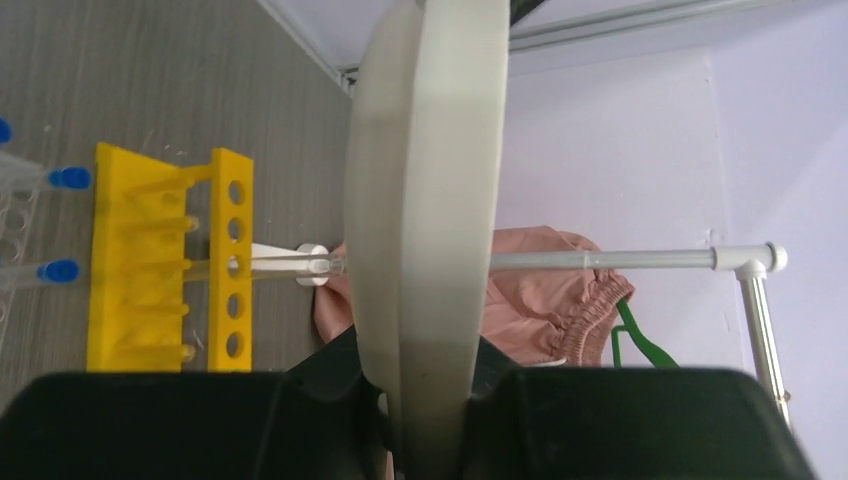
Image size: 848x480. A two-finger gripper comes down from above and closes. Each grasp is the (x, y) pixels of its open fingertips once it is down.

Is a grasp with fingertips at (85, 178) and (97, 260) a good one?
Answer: No

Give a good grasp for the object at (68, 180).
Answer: [[38, 155], [53, 210]]

